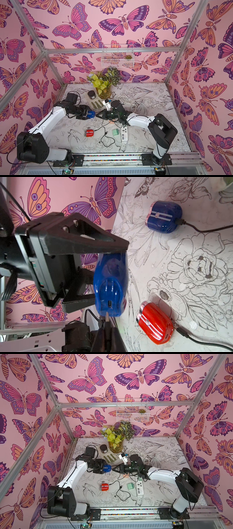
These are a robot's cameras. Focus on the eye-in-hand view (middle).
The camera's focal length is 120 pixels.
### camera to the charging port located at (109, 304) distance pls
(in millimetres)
107 mm.

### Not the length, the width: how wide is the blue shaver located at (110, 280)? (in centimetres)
3.0 cm.

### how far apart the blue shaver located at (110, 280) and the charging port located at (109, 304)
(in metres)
0.020 m.

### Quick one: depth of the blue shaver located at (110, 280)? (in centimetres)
10.2 cm.

